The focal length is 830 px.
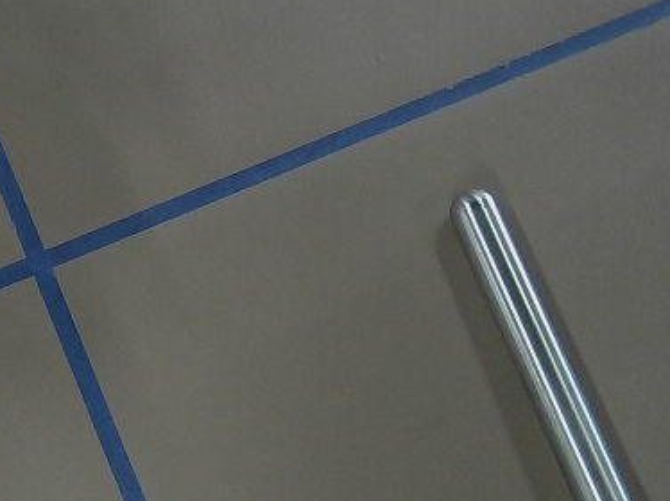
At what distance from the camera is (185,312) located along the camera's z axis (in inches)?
16.40

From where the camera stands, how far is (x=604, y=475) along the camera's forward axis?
416mm

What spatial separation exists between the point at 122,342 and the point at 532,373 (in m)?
0.205

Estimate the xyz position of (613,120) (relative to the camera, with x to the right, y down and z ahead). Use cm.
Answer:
(14.8, -6.9, 46.9)

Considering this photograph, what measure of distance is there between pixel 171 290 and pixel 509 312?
17.1 centimetres

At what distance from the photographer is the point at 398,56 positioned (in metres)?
0.456

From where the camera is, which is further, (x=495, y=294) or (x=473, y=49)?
(x=473, y=49)

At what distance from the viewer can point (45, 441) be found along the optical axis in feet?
1.298

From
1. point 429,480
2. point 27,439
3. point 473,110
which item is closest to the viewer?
point 27,439

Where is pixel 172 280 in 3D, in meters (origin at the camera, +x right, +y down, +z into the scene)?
(-0.082, 0.015, 0.418)

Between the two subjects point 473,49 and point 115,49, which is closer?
point 115,49

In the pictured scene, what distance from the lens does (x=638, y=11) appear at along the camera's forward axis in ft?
1.580

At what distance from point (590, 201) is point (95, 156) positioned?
10.27 inches

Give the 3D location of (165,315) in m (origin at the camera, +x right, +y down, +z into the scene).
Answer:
(-0.085, 0.033, 0.415)

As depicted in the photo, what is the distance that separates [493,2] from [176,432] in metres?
0.285

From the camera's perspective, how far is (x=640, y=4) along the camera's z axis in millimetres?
482

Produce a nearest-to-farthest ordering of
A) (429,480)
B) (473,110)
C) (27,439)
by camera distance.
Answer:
(27,439) → (429,480) → (473,110)

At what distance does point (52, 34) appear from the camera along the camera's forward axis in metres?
0.429

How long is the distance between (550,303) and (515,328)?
3.1 cm

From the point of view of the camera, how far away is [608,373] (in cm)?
44.6

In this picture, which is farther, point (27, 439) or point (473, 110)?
point (473, 110)

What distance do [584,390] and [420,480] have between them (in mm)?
97

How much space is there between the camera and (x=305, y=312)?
0.426 m
